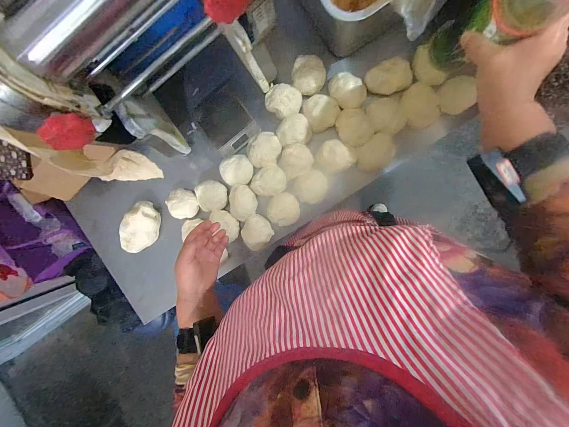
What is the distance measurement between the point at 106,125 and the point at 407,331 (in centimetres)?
40.8

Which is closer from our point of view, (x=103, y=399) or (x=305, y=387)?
(x=305, y=387)

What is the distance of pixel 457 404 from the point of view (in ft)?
0.443

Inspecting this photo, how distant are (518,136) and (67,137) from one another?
1.638 feet

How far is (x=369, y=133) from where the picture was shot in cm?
47.7

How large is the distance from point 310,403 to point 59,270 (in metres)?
0.803

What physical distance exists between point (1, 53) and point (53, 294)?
1.042 metres

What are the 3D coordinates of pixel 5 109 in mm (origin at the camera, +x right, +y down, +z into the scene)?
(-260, -98, 225)

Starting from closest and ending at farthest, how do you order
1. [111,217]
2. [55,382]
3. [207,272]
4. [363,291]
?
1. [363,291]
2. [207,272]
3. [111,217]
4. [55,382]

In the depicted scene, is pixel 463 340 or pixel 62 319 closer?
pixel 463 340

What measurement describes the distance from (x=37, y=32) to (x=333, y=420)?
0.404 m

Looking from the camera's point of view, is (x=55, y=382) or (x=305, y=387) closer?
(x=305, y=387)

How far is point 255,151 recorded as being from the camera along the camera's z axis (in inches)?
19.73

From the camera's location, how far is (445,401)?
0.138m

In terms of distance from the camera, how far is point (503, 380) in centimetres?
12.9

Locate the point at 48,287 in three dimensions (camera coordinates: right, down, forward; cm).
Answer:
(-85.8, 26.8, 88.0)

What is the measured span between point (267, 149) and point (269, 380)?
0.407 metres

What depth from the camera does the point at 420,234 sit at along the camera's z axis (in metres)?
0.232

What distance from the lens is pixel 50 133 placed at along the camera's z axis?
0.761 feet

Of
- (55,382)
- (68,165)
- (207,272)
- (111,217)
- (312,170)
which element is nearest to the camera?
(68,165)

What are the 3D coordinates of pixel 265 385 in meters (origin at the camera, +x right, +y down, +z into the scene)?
(-0.015, 0.140, 0.197)

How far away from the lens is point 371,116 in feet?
1.560

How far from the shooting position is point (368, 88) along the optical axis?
47.9 centimetres
